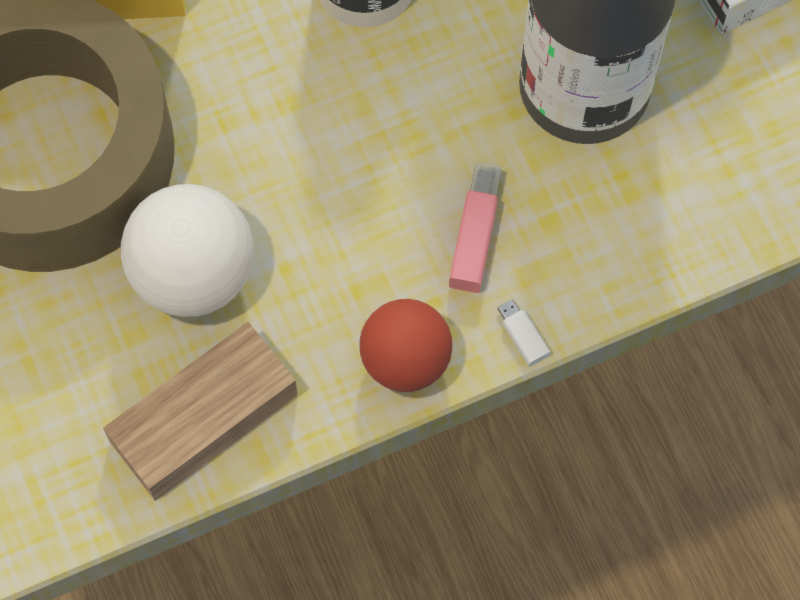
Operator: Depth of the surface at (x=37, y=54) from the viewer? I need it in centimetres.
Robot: Approximately 97.1 centimeters
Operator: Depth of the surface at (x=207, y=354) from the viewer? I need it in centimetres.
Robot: Approximately 92.6 centimeters
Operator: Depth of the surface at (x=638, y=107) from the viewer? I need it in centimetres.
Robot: Approximately 96.4 centimeters
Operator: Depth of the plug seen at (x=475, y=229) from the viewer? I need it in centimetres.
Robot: Approximately 95.2 centimeters
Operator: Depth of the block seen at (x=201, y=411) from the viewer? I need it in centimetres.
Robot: Approximately 91.7 centimeters
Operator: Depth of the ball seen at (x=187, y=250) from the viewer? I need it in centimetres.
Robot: Approximately 90.6 centimeters
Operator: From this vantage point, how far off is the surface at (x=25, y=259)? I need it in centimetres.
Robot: Approximately 94.6 centimeters
